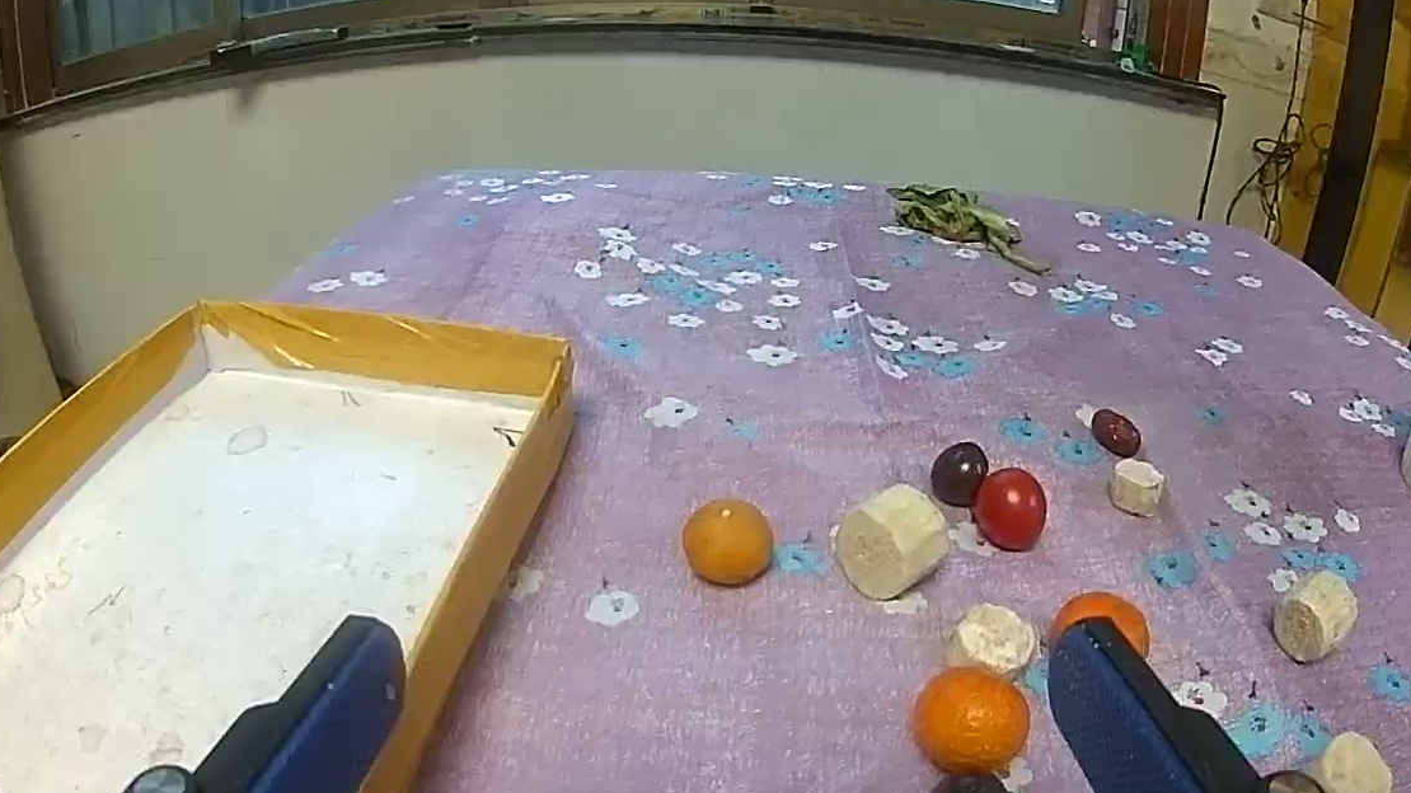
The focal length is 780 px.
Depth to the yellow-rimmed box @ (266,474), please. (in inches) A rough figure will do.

approx. 12 in

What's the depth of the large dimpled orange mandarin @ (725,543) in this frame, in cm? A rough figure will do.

approx. 27 cm

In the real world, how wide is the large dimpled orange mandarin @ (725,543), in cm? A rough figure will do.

approx. 3 cm

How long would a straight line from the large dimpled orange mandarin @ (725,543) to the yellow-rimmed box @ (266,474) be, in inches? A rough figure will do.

approx. 8 in

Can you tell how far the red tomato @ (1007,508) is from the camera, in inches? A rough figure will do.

approx. 11 in

